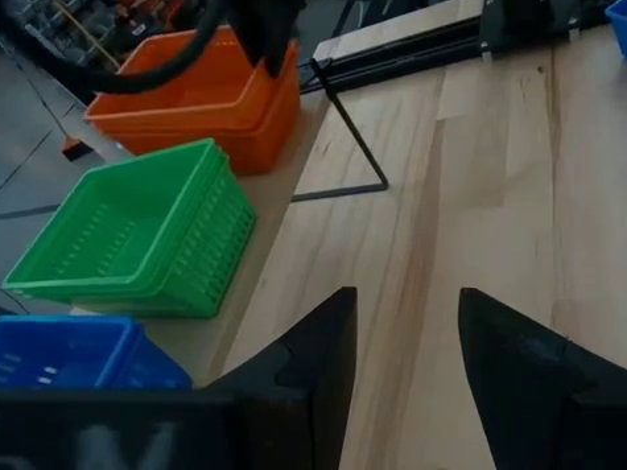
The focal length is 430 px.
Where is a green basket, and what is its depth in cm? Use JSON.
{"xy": [164, 272], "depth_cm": 24.9}
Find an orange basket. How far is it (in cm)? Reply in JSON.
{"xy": [229, 87], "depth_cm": 41.6}
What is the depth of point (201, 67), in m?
0.41
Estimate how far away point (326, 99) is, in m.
0.42
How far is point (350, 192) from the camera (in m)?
0.55
